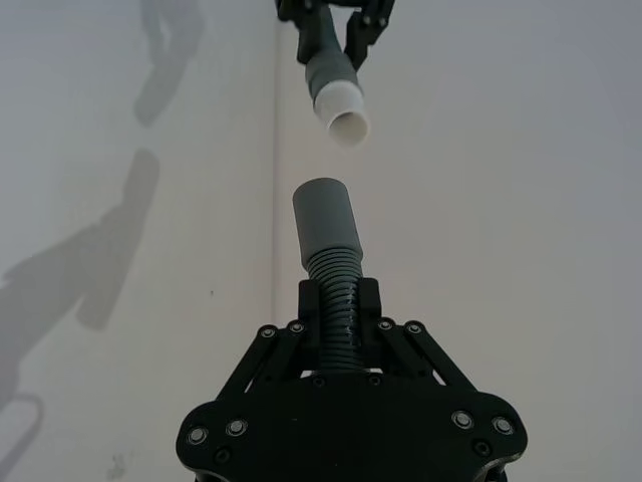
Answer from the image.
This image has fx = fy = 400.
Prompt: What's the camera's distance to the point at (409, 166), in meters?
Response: About 0.610m from the camera.

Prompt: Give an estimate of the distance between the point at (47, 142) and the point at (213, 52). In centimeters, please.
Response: roughly 21.4cm

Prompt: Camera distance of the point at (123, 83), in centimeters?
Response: Around 30.8cm.

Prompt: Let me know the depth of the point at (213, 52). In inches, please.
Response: 16.1in.

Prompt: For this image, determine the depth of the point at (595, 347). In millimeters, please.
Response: 566mm, roughly.

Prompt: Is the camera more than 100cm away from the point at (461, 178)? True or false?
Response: False

